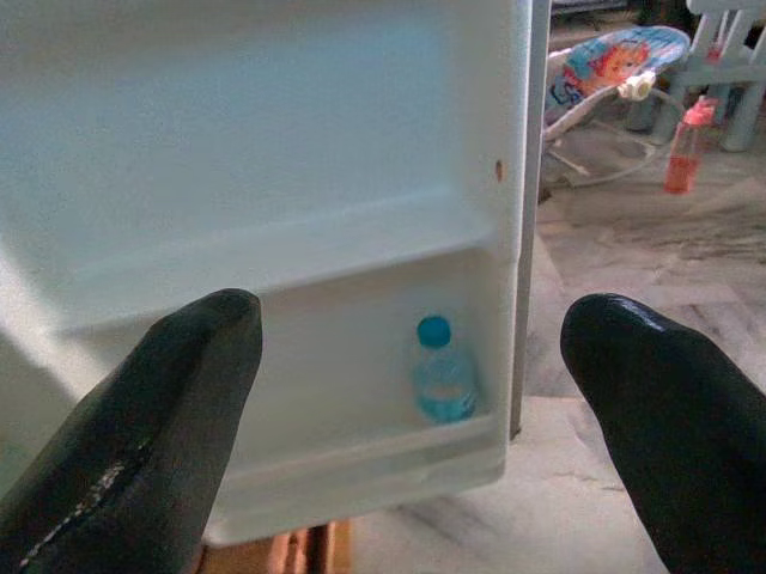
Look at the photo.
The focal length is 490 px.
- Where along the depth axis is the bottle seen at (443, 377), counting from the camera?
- Around 46.9 centimetres
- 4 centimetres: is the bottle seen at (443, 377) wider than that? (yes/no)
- Yes
